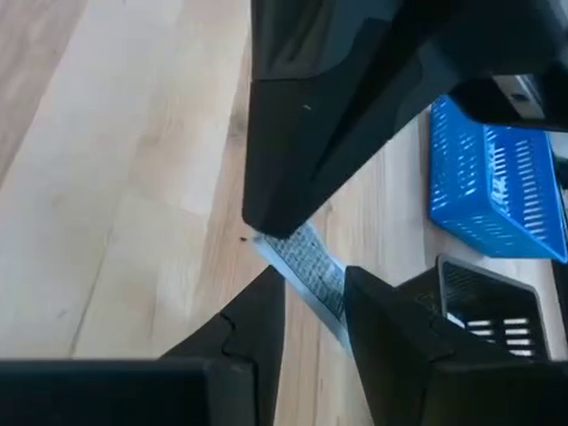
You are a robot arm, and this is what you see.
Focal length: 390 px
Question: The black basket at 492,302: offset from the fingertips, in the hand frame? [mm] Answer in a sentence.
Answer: Seen from the gripper's frame, the fingertips reach the black basket at 492,302 by moving 139mm right, 95mm down and 132mm forward.

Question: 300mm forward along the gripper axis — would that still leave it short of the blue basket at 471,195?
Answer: no

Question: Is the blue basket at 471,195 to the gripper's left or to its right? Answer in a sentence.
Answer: The lateral correction needed for the blue basket at 471,195 is to the right.

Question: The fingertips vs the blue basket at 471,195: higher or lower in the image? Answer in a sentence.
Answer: The fingertips are lower in the image.

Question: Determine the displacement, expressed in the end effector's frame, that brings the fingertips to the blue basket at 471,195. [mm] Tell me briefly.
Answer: It's 126mm right, 27mm down and 163mm forward in the gripper's frame.

